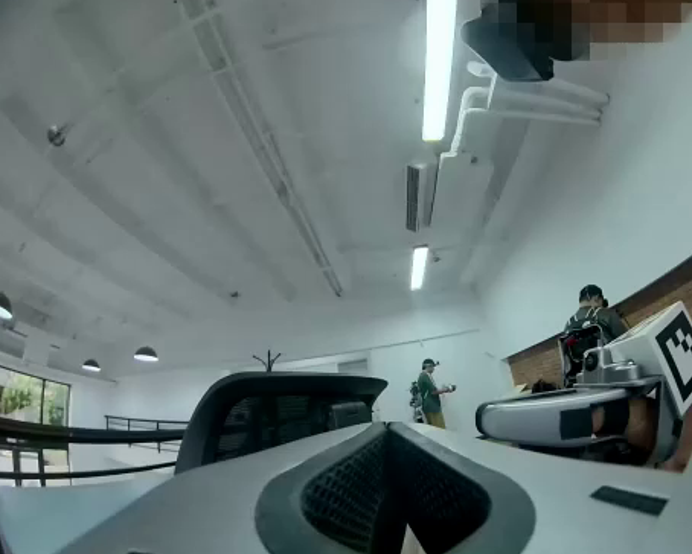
Q: checking depth order, the spot at (237, 175) or the spot at (406, 350) nearer the camera?
A: spot at (237, 175)
Q: checking depth order, the spot at (570, 184) or the spot at (476, 337) nearer the camera?
A: spot at (570, 184)
Q: checking depth order, the spot at (480, 385) or the spot at (358, 128) nearer the camera?
A: spot at (358, 128)
